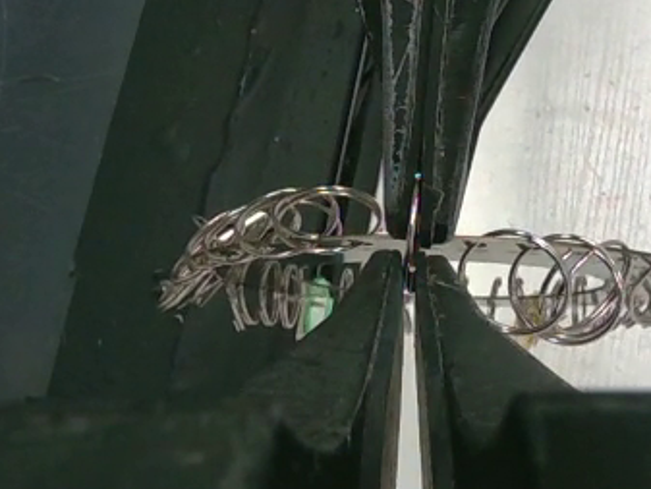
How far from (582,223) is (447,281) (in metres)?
0.296

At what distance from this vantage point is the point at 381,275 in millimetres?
129

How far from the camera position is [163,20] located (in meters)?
0.451

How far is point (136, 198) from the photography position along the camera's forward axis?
436mm

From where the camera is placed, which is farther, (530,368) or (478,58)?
(478,58)

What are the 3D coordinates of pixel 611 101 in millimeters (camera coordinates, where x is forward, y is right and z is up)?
(402, 158, 79)

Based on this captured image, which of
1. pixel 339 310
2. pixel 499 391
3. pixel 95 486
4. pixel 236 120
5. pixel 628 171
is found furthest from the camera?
pixel 236 120

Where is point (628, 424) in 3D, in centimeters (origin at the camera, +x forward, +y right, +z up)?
(3.2, 1.3, -0.8)

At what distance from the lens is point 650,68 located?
40.1 centimetres

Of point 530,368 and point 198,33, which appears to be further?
point 198,33

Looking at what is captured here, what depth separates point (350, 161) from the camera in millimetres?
423

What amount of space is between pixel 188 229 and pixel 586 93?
0.232m

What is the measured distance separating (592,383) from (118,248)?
0.861ft

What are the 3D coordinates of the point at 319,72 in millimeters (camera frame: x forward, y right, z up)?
(432, -3, 98)

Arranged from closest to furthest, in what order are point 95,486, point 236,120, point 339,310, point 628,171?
point 95,486 < point 339,310 < point 628,171 < point 236,120

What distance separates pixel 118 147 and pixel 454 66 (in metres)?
0.349

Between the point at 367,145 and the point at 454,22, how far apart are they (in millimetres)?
302

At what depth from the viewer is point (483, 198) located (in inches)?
15.97

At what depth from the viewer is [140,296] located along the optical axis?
42.7cm

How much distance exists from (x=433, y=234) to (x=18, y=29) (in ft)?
1.336

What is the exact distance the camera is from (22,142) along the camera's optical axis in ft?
1.490

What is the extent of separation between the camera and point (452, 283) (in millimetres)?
124
